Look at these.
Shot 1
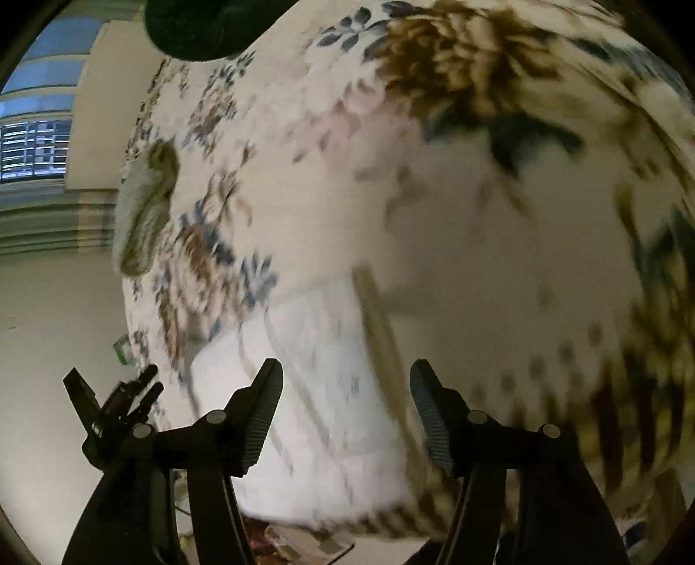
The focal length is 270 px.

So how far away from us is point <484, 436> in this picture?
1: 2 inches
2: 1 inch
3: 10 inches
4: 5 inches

1

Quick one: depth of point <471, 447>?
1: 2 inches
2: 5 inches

1

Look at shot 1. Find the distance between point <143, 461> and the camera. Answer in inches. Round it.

2 inches.

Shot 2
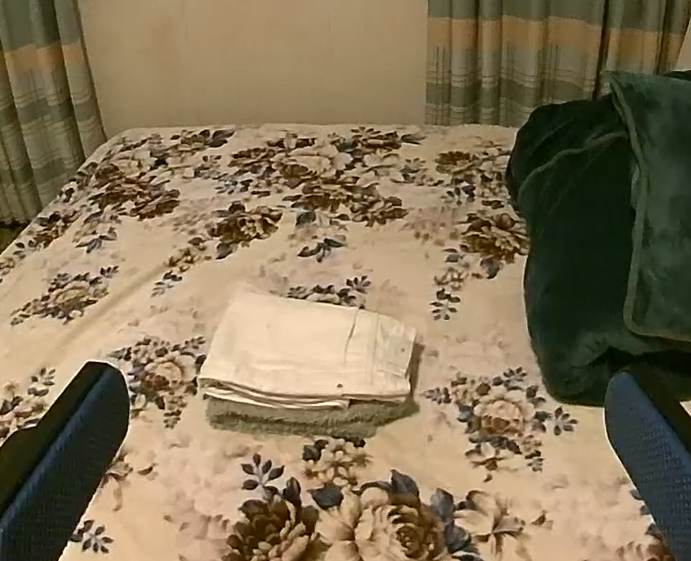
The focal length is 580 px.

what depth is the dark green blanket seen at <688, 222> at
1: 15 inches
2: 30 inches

2

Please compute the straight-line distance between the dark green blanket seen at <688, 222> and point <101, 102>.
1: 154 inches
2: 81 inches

2

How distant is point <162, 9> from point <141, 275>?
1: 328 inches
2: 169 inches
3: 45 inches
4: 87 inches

3

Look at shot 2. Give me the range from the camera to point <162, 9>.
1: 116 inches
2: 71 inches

2

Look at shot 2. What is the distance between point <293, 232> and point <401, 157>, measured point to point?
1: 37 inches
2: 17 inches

2

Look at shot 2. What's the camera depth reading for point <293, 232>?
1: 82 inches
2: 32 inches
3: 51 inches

3

